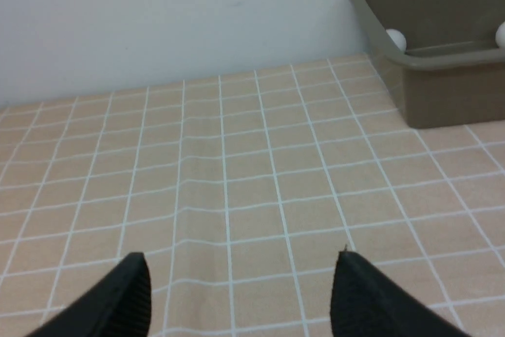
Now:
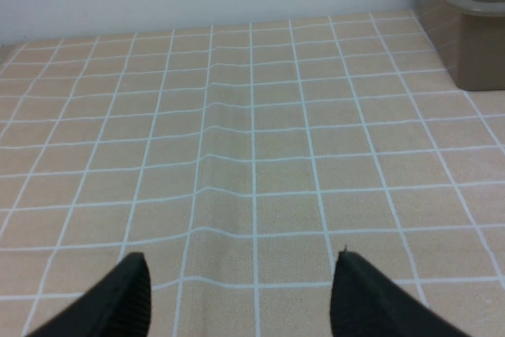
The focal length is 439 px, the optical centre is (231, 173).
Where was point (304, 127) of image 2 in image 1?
[271, 173]
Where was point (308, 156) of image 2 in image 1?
[276, 201]
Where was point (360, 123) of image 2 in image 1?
[322, 166]
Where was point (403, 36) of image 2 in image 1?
[357, 80]
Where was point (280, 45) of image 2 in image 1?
[247, 95]
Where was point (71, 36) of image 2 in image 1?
[51, 98]
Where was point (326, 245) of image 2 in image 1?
[295, 285]
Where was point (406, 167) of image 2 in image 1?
[364, 205]
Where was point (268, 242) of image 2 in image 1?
[242, 287]
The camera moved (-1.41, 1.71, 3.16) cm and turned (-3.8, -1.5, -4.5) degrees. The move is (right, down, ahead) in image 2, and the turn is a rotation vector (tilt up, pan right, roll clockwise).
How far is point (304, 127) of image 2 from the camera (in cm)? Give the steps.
Match in image 1: (271, 173)
Lens distortion: small
Without the rotation = (271, 173) rotated by (3.8, 1.5, 4.5) degrees = (284, 147)
Parallax in x = 284 - 304 = -20 px
Pixels from centre = 284 - 231 = 53 px
Depth = (focal length · move right - pixels from centre · move ahead) / parallax = (439 · (-1.41) - 53 · 3.16) / (-20) = (-618.99 - 167.48) / (-20) = -786.47 / (-20) = 39.3 cm
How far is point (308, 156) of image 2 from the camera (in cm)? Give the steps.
Match in image 1: (276, 201)
Lens distortion: small
Without the rotation = (276, 201) rotated by (3.8, 1.5, 4.5) degrees = (286, 176)
Parallax in x = 286 - 308 = -22 px
Pixels from centre = 286 - 231 = 55 px
Depth = (focal length · move right - pixels from centre · move ahead) / parallax = (439 · (-1.41) - 55 · 3.16) / (-22) = (-618.99 - 173.8) / (-22) = -792.79 / (-22) = 36.0 cm
